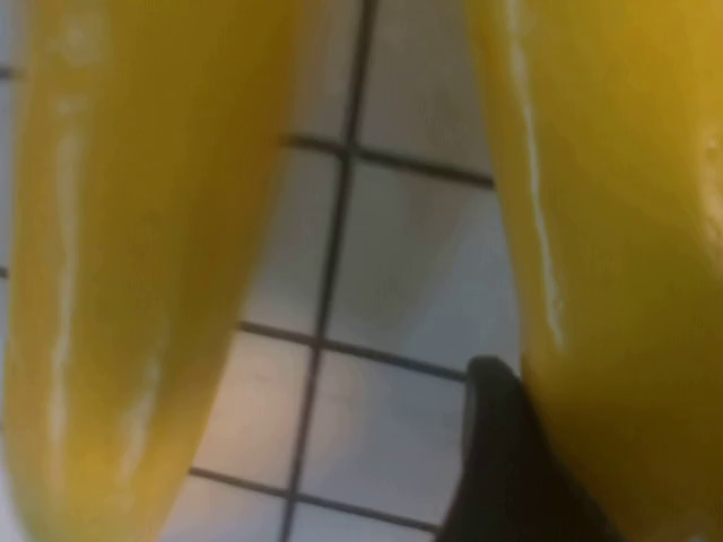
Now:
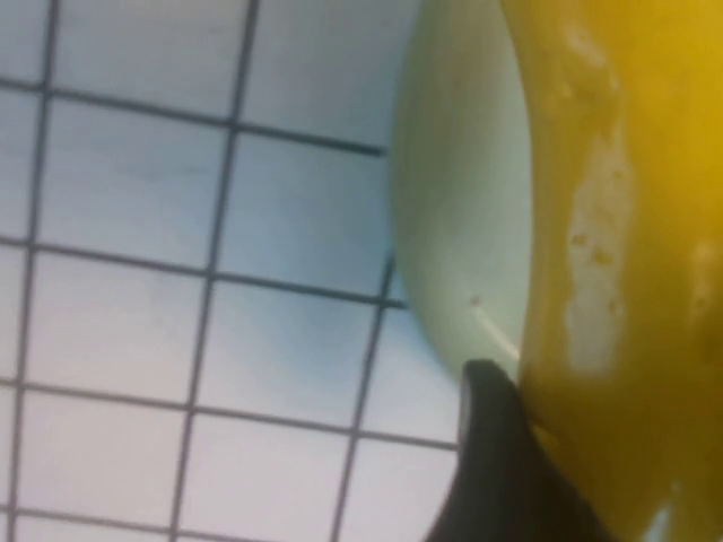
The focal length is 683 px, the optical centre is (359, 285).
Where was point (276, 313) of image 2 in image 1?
out of view
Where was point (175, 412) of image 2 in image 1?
out of view
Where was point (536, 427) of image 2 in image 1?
on the gripper
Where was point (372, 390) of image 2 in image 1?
out of view
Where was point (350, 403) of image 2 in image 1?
out of view
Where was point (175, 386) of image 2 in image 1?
out of view
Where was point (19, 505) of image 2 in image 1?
out of view
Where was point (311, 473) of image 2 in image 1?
out of view
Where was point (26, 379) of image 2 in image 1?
out of view
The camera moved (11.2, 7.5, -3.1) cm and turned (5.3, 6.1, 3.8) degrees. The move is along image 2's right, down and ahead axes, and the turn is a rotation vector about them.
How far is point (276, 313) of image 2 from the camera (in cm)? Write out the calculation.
Match in image 1: out of view, so can't triangulate
Estimated depth: about 19.1 cm
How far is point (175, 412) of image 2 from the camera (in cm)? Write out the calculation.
Match in image 1: out of view, so can't triangulate
Estimated depth: about 19.9 cm
